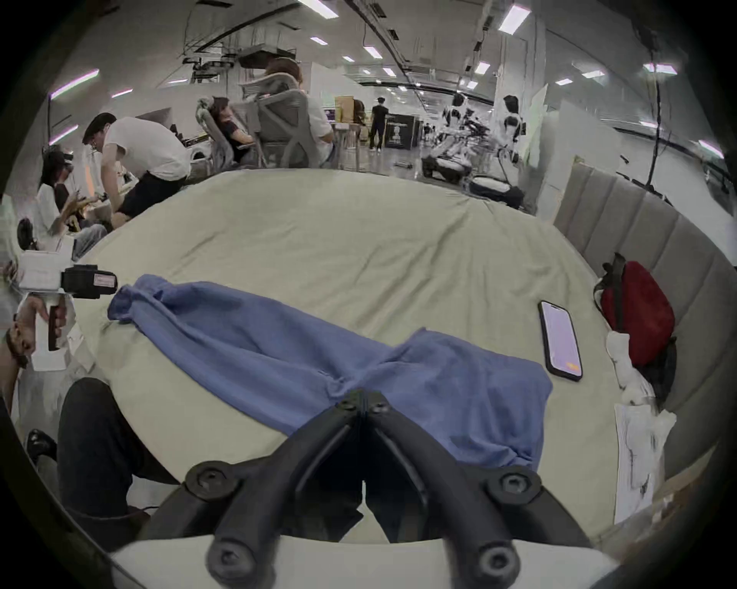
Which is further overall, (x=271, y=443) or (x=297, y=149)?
(x=297, y=149)

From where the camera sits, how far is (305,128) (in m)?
0.884

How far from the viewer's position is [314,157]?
1.088 metres

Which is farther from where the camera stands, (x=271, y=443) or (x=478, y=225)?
(x=478, y=225)

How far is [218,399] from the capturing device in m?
0.181

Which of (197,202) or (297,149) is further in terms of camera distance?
(297,149)

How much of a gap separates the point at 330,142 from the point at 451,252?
1052 millimetres

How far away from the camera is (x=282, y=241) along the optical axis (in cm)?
41.9

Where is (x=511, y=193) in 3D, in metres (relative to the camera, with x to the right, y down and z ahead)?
(1.740, -1.233, 2.113)

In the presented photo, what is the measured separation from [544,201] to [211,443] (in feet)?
10.984

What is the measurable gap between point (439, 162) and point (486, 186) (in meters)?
1.096

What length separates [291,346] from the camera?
0.678 feet

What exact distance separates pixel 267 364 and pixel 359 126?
85.28 inches

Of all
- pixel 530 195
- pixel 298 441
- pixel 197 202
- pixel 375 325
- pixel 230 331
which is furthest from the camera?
pixel 530 195

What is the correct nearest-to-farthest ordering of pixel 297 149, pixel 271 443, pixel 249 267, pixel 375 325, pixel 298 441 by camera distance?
pixel 298 441 → pixel 271 443 → pixel 375 325 → pixel 249 267 → pixel 297 149

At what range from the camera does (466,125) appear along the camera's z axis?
231.4cm

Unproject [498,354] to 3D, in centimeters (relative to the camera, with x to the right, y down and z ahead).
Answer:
(16.2, 7.5, 23.6)

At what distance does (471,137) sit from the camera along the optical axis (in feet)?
8.471

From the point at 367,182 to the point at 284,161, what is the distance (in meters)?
0.609

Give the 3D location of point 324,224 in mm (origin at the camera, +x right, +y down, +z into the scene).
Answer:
(-103, -165, 486)

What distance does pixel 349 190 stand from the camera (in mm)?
708

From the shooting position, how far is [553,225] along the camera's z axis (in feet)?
2.456

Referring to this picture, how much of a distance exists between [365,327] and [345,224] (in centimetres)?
30.0
